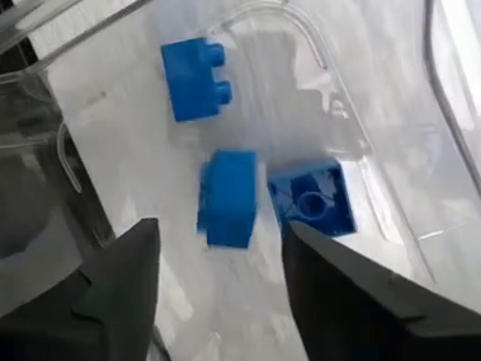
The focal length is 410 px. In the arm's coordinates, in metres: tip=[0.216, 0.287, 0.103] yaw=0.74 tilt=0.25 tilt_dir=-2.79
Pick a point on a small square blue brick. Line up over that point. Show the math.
Small square blue brick: pixel (227, 204)
Going straight down, the gripper lands at: (252, 166)
Gap right in the image ≈ -0.009 m
Gap up in the image ≈ -0.013 m
Image right, in the arm's axes = (cos(yaw), sin(yaw)) = (cos(0.74), sin(0.74)) = (0.738, 0.674)
Image up, in the arm's axes = (-sin(yaw), cos(yaw)) = (-0.674, 0.738)
Move = gap right · image right + gap up · image up = -0.009 · (0.738, 0.674) + (-0.013) · (-0.674, 0.738) = (0.002, -0.016) m
Goal = tip + move = (0.216, 0.287) + (0.002, -0.016) = (0.218, 0.271) m
Distance to move = √(0.002² + (-0.016)²) = 0.016 m
Lined up before the move (within 0.02 m)? 0.016 < 0.02, so yes
